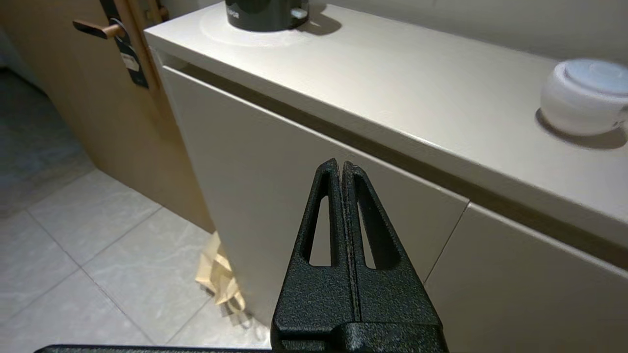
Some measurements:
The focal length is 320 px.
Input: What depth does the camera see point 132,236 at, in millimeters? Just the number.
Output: 1373
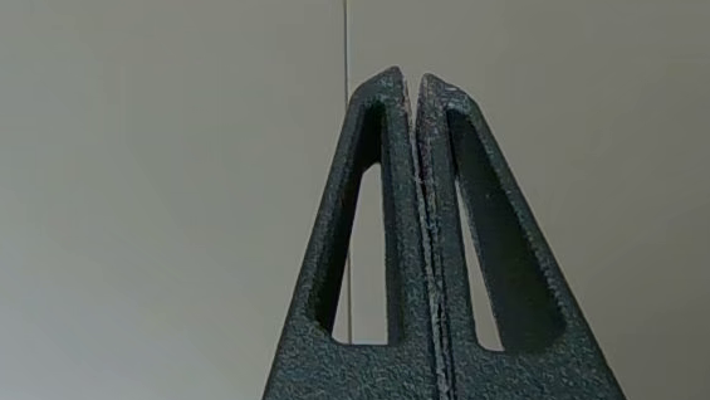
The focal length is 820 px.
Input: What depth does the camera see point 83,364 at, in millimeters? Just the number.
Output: 542
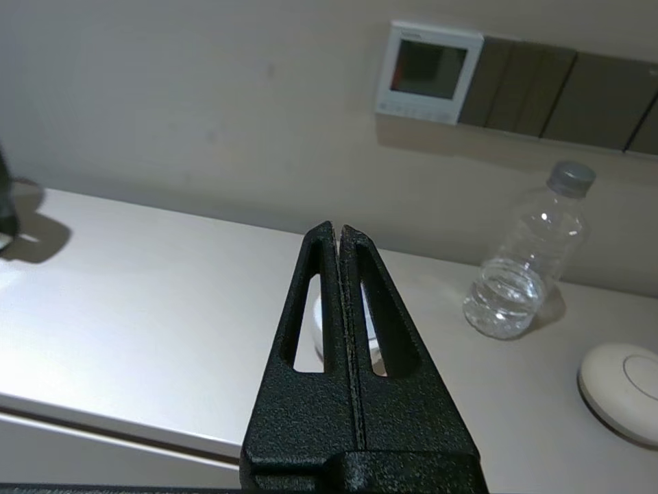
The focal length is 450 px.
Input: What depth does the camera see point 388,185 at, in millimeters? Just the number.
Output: 533
